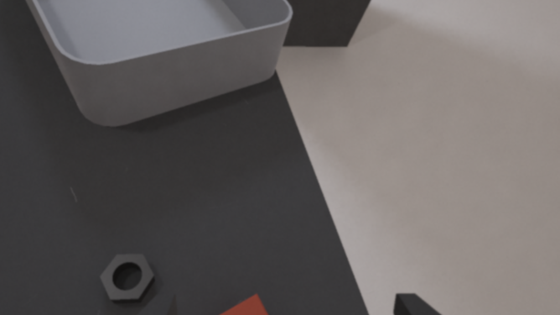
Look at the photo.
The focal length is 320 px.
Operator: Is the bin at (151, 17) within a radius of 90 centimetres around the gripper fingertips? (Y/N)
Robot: Y
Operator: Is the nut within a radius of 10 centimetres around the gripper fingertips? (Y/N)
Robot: N
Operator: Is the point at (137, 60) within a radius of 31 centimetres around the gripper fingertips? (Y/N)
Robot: Y
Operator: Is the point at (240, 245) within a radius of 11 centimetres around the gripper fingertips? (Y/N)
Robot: N
